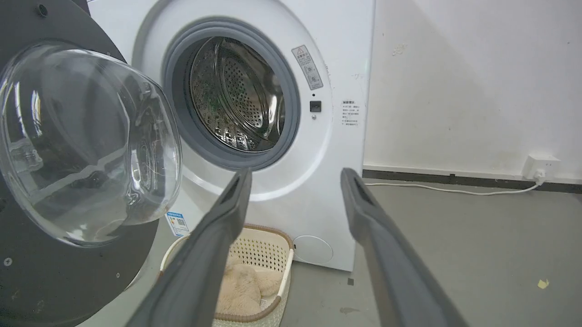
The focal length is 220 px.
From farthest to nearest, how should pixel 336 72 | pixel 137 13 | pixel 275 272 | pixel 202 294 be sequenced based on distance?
pixel 275 272 → pixel 137 13 → pixel 336 72 → pixel 202 294

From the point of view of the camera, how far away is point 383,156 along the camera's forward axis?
3.201ft

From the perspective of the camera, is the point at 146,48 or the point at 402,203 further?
the point at 402,203

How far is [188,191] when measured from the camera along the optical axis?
642mm

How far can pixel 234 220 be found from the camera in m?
0.087

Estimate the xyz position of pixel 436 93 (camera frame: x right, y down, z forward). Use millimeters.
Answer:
(551, -250, 806)

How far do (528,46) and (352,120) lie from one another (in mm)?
785

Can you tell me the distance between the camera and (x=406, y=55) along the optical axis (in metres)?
0.778

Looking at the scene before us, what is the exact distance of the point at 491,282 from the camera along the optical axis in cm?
57.1

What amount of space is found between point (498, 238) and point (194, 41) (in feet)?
3.393

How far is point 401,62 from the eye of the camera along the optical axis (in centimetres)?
79.2

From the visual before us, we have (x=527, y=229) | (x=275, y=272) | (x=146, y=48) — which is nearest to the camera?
(x=146, y=48)

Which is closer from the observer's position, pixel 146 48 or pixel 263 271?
pixel 146 48

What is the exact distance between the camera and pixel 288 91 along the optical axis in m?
0.437

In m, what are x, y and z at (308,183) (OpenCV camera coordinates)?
(0.046, 0.051, 0.507)

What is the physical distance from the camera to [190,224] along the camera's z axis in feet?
2.331

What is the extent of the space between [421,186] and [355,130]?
2.385ft

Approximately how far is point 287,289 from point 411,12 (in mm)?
915

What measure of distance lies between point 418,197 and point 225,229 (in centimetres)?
100.2

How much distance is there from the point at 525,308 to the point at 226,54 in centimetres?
106.0

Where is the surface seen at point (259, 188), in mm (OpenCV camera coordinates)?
(-74, 70, 577)

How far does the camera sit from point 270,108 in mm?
869
